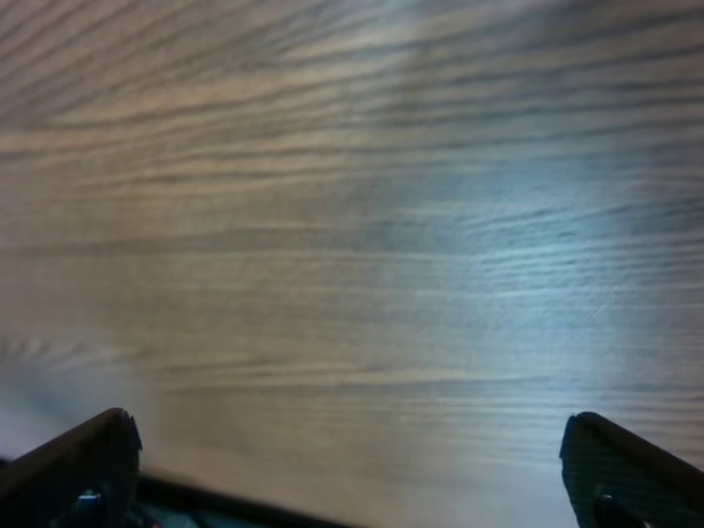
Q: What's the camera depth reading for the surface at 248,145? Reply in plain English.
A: Seen from the camera, the surface at 248,145 lies at a depth of 20.2 cm.
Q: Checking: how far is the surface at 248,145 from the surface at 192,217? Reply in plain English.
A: The estimated distance from the surface at 192,217 to the surface at 248,145 is 6.0 cm.
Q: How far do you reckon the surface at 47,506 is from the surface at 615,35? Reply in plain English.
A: Between the surface at 47,506 and the surface at 615,35, the distance is 16.9 cm.
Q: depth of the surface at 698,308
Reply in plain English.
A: The distance between the lens and the surface at 698,308 is 17.5 cm.
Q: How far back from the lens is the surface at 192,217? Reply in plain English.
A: In camera coordinates, the surface at 192,217 has a depth of 24.1 cm.
